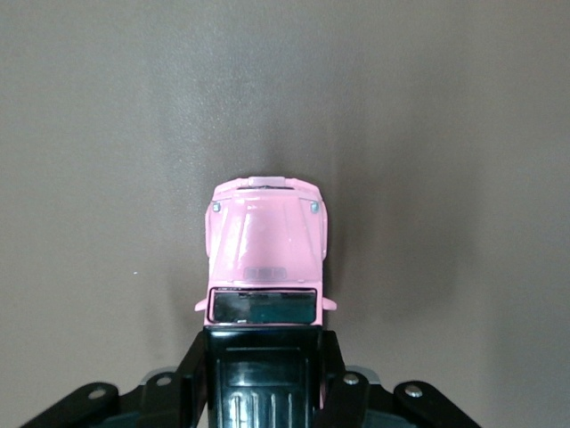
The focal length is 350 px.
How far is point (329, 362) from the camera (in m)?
0.129
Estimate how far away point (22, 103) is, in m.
0.153
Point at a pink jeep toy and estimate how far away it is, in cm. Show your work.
Position in the image: (265, 222)
Opposite edges: (265, 176), (265, 324)
Size in the image = 324 − 176 = 148 px
Actual size ≈ 6.0 cm
Distance = focal length × actual size / size in the image = 350 × 6.0 / 148 = 14.2 cm
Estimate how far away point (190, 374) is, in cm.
12.3
